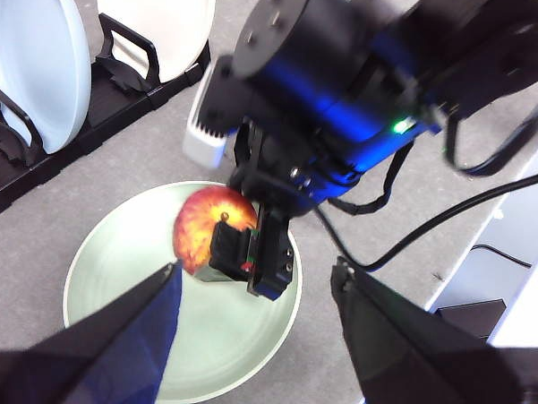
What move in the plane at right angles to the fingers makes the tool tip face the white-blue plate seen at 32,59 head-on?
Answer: 24.5 cm to the left, 4.9 cm up
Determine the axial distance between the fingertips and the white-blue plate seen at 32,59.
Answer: 35.0 cm
